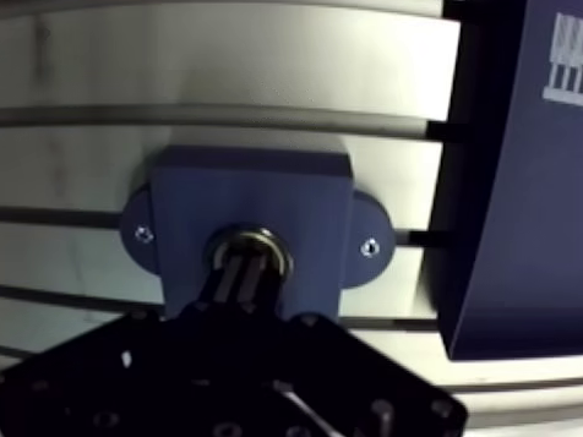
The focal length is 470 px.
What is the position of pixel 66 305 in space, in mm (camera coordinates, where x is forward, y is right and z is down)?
(232, -123, 46)

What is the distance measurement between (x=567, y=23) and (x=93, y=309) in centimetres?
26.0

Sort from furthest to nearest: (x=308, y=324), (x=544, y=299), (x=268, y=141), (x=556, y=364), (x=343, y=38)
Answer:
(x=556, y=364) → (x=544, y=299) → (x=268, y=141) → (x=343, y=38) → (x=308, y=324)

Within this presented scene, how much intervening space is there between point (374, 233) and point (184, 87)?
0.096m

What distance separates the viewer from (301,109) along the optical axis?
0.598 feet

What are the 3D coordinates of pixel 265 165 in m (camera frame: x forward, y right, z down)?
(0.170, -0.010, -0.019)

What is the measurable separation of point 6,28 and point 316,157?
14.6 centimetres

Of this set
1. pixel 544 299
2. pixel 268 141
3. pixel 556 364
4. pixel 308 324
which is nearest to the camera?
pixel 308 324

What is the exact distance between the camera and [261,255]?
173mm

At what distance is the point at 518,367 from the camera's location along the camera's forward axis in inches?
9.40

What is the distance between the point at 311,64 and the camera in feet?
0.554

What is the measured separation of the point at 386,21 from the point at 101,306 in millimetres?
195

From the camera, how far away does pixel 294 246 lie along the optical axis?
0.580ft

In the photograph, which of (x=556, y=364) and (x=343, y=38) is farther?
(x=556, y=364)

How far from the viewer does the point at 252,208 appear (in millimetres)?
170

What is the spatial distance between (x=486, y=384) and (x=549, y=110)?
0.171 meters

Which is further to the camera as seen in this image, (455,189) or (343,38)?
(455,189)

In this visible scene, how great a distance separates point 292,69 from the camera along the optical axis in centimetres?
17.0

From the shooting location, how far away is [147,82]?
0.571 ft

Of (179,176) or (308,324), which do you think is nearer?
(308,324)

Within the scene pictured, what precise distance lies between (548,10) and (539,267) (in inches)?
4.68

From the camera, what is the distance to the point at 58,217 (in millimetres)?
210

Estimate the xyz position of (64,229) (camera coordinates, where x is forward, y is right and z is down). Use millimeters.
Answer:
(209, -110, 5)
